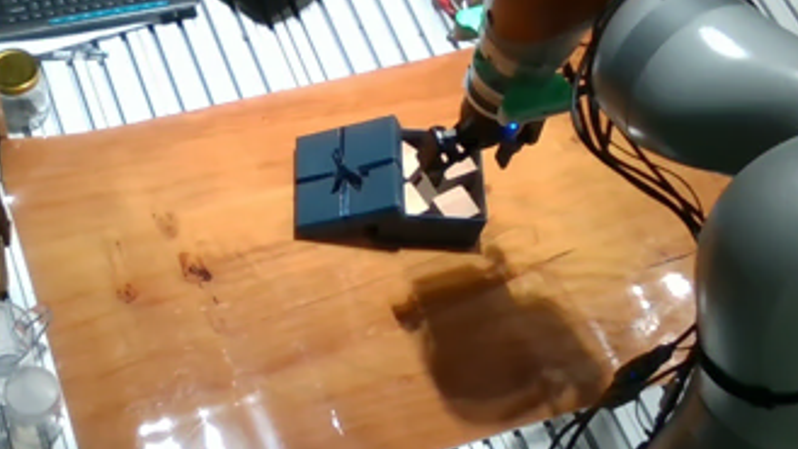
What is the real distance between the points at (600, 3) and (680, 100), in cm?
20.2
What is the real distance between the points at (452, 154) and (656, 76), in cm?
43.9
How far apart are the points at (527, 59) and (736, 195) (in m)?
0.386
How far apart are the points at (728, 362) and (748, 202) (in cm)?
13.4
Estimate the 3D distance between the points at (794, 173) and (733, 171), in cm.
13.9
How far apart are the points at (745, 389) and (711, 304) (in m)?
0.086
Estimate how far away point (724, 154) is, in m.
0.847
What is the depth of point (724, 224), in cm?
74.0
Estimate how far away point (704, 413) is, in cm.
88.0
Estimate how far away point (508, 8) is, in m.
1.032
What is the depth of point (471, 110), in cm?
120.8
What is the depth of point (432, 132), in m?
1.242
